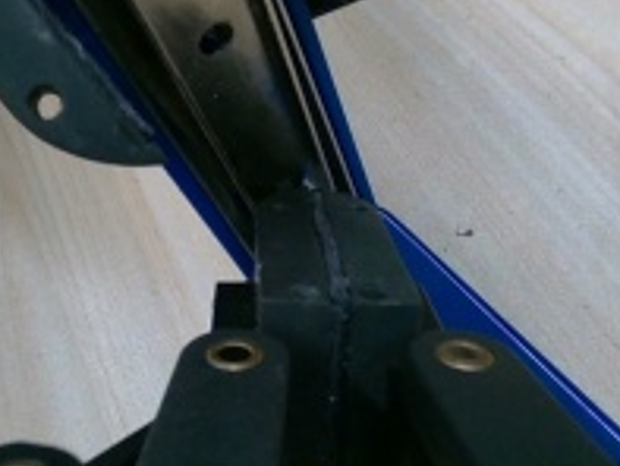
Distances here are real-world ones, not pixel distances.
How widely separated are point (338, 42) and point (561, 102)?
64 mm

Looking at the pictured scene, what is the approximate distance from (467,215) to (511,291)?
0.070ft

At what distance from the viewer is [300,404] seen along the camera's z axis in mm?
72

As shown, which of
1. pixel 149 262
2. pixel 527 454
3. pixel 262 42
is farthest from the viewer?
pixel 149 262

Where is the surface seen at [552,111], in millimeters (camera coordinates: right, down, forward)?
(61, -31, 178)

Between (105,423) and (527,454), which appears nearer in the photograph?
(527,454)

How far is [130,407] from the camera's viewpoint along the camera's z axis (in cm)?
16.4

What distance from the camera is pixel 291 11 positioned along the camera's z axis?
0.265 ft

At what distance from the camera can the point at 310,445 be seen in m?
0.074

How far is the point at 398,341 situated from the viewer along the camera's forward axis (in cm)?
7.0

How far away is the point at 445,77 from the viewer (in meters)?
0.188

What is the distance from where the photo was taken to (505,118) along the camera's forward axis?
180mm

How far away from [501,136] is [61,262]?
122mm

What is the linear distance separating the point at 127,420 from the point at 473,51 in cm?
13.3

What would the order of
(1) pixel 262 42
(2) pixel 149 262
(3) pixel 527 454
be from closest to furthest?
1. (3) pixel 527 454
2. (1) pixel 262 42
3. (2) pixel 149 262

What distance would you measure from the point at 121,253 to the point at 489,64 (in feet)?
0.368

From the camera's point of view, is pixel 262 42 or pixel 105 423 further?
pixel 105 423

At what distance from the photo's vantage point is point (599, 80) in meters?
0.180

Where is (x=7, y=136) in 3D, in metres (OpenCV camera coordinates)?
(-0.096, -0.031, 0.209)

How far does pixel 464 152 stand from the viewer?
178 millimetres

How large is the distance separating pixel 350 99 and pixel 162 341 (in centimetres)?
8.3

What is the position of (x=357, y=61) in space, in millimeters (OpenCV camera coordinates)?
(13, -49, 196)
